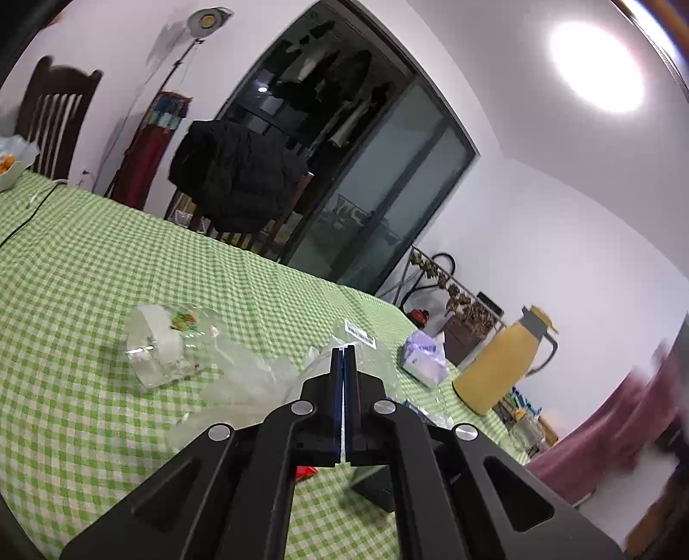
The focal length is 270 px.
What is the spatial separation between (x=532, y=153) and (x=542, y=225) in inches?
33.63

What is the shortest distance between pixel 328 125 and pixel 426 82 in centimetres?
136.6

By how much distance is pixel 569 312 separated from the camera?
71.15 inches

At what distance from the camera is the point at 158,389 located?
187 millimetres

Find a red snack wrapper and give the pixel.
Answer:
(304, 472)

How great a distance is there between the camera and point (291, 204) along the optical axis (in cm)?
103.5

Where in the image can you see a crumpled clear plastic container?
[159, 345]

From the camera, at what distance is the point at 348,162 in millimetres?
1976

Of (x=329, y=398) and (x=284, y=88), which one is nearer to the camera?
(x=329, y=398)

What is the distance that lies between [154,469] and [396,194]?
2574 mm

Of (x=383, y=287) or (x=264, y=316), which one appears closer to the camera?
(x=264, y=316)

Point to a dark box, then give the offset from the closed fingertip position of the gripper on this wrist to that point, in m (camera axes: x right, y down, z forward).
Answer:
[375,487], offset (0.034, 0.164, 0.081)

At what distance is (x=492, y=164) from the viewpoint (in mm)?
2628

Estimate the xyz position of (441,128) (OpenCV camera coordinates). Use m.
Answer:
(0.972, -1.576, 2.114)

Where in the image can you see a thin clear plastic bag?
(254, 379)

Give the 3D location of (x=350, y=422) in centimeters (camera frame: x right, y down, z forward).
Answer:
(0.3, 4.2, 7.7)

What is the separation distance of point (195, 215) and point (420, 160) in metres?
2.123

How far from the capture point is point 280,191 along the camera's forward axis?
94.2 cm

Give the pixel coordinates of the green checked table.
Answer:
(86, 267)

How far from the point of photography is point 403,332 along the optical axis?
0.762 meters

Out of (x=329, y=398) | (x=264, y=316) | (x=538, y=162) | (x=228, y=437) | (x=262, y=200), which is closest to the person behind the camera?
(x=228, y=437)

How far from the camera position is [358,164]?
79.89 inches
